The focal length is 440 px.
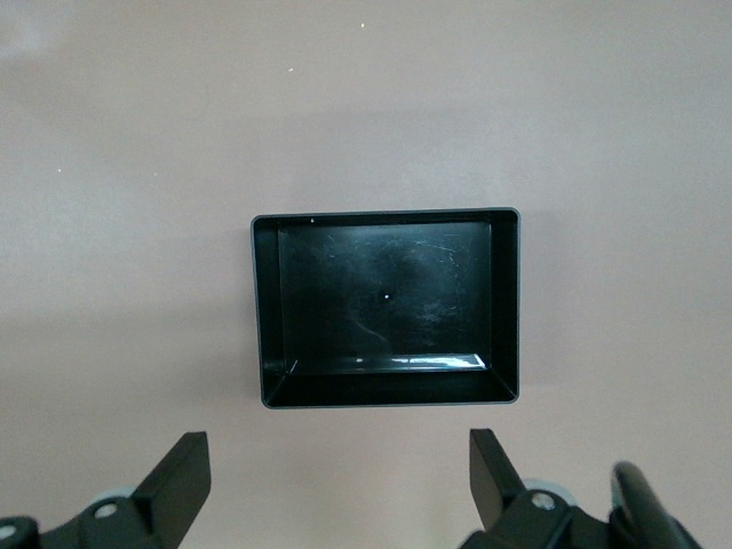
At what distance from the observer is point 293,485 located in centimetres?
67.6

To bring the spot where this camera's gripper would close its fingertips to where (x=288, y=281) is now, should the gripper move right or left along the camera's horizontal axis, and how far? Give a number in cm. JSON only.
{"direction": "left", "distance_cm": 10.5}

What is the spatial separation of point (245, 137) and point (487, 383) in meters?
0.474

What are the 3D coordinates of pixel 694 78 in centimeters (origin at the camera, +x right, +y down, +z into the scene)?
(44.0, -26.8, 59.2)

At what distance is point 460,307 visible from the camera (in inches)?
25.03

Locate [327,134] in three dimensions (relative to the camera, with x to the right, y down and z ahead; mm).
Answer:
(-57, -197, 614)

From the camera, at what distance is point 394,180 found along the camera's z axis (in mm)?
619

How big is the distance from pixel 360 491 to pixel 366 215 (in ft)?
1.374

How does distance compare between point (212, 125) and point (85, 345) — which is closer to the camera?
point (212, 125)

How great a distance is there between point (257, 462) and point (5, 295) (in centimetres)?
45.1

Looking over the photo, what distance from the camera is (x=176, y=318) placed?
2.132ft

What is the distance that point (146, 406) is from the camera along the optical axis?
0.666 meters

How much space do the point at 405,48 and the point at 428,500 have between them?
657 millimetres

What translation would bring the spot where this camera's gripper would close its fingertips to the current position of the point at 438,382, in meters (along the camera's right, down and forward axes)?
(0.106, 0.085, 0.438)

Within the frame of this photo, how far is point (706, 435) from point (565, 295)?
0.301 metres

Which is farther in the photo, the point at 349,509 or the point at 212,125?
the point at 349,509

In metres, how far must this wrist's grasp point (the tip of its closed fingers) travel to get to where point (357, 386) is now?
0.451

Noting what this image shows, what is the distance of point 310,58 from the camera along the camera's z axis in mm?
603

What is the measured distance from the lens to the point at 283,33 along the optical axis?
0.600m

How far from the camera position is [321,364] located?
65.2 cm

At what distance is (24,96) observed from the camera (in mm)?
618

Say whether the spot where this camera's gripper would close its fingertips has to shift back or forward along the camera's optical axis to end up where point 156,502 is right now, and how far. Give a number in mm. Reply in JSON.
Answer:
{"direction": "back", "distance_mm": 50}

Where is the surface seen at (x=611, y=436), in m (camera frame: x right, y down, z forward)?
(0.360, 0.238, 0.652)

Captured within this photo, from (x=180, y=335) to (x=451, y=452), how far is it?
440 mm

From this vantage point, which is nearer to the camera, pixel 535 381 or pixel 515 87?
pixel 515 87
